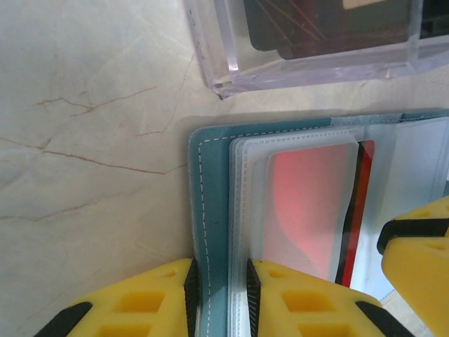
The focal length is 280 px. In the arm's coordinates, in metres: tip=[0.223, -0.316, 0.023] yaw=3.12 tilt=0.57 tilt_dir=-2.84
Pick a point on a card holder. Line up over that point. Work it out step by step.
Card holder: at (215, 210)
Going straight down, the gripper lands at: (222, 273)
Error right in the picture ≈ -0.002 m
Error up in the picture ≈ 0.023 m
Picture right, in the arm's axes = (cos(yaw), sin(yaw)) = (cos(3.12), sin(3.12)) = (-1.000, 0.022)
Picture up, in the arm's axes = (-sin(yaw), cos(yaw)) = (-0.022, -1.000)
Move = error right * picture right + error up * picture up = -0.002 * (-1.000, 0.022) + 0.023 * (-0.022, -1.000) = (0.001, -0.023) m
New position = tip + move = (0.223, -0.316) + (0.001, -0.023) = (0.224, -0.339) m
Distance to move = sqrt(0.001^2 + (-0.023)^2) = 0.023 m
Lined up before moving (within 0.02 m)? 0.023 >= 0.02, so no
